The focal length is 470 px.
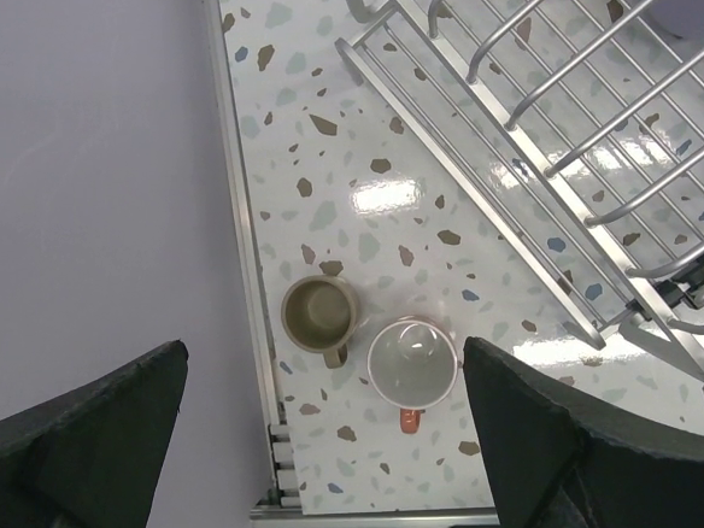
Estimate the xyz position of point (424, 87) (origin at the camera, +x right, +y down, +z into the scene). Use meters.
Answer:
(0.066, -0.161, 0.427)

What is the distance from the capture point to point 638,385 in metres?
0.402

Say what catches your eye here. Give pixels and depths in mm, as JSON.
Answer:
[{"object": "beige cup", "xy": [317, 314], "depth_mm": 450}, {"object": "glossy desk", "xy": [386, 197], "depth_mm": 440}]

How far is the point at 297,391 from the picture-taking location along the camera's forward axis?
466 millimetres

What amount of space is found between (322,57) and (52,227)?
0.283 meters

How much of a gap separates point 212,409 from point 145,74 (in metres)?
0.302

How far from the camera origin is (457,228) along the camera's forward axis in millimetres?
428

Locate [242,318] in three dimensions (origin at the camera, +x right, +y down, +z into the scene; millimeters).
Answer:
(-118, 59, 509)

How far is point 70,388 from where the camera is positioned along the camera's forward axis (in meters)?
0.282

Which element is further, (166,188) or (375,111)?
(375,111)

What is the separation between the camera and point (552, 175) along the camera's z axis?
0.691 ft

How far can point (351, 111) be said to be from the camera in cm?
44.2

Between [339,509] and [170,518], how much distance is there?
0.571 feet

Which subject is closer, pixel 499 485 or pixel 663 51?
pixel 499 485

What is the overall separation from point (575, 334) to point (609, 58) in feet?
0.778

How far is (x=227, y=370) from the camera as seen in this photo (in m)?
0.464

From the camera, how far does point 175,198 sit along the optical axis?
419 mm

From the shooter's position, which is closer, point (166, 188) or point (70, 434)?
point (70, 434)
